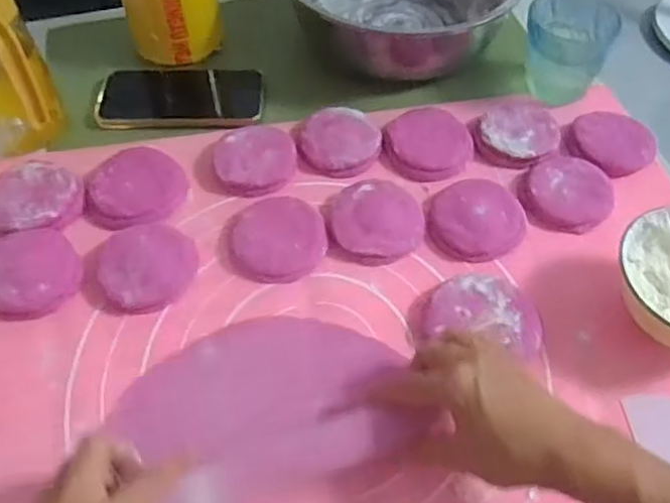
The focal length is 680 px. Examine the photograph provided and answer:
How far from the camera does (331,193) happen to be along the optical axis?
605mm

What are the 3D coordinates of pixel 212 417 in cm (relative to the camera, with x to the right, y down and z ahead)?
(-8.5, 11.5, 49.5)

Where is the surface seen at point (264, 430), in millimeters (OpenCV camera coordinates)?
(-48, 122, 485)

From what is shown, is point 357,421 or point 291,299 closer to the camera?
point 357,421

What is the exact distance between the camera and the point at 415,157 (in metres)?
0.612

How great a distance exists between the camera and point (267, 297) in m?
0.547

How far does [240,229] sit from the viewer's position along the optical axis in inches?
22.74

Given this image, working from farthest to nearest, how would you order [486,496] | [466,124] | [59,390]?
[466,124] → [59,390] → [486,496]

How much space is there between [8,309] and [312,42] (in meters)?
0.385

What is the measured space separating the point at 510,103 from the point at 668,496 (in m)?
0.405

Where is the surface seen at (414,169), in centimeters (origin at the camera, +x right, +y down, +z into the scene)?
(7.3, -7.5, 61.3)

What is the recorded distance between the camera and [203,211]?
2.001 feet

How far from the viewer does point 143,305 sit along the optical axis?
539mm

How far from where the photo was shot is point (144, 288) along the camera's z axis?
0.541m

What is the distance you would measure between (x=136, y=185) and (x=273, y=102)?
211 mm

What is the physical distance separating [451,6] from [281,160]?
315mm

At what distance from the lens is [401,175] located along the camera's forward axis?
0.619 metres

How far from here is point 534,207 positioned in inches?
23.33

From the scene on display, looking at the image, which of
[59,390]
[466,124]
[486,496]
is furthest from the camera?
[466,124]

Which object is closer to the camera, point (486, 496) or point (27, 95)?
point (486, 496)

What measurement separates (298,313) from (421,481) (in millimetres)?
153

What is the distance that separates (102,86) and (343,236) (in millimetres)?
305
